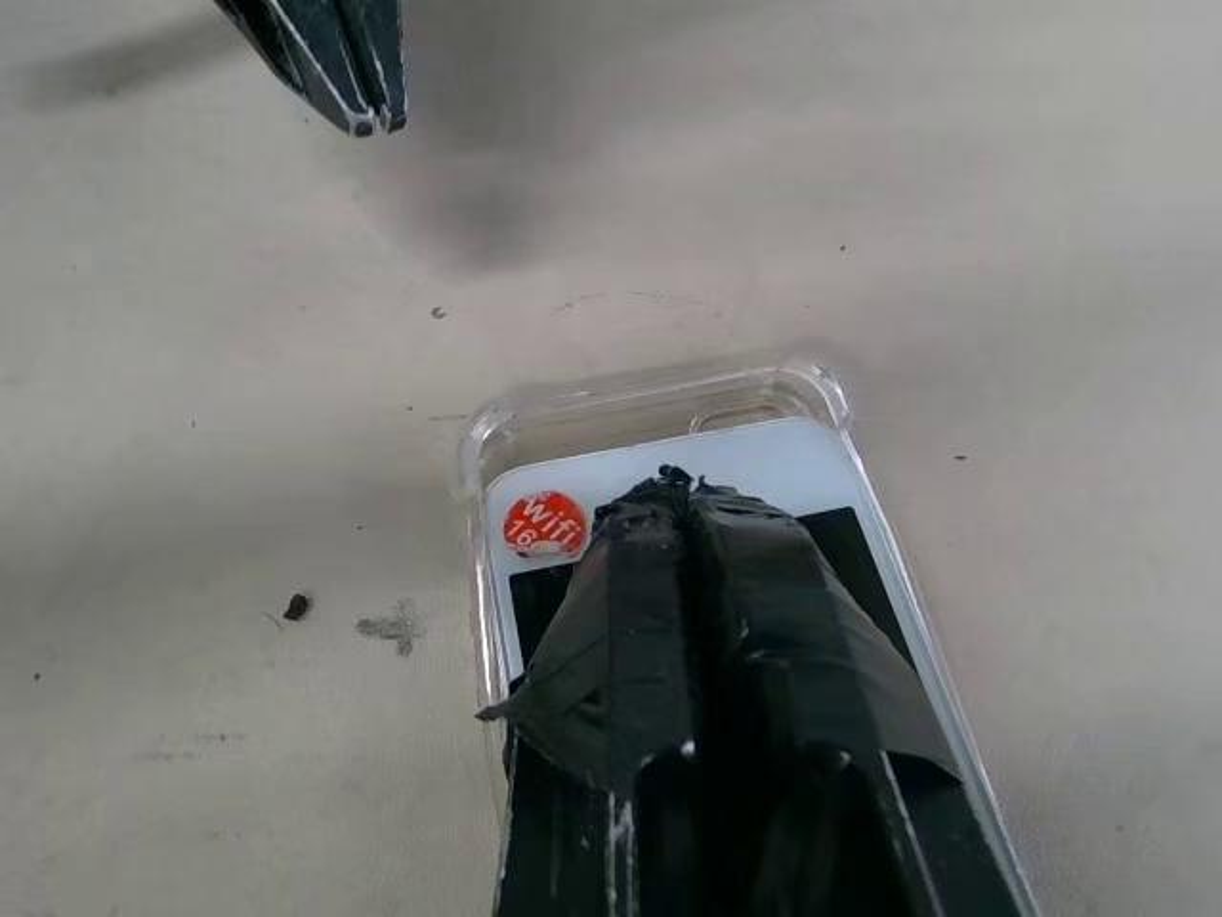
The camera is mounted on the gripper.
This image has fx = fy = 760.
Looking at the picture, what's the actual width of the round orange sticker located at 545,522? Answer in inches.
0.4in

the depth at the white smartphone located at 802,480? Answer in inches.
4.2in

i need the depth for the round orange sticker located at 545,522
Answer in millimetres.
103mm

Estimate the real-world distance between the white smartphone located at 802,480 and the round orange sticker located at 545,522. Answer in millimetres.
37mm

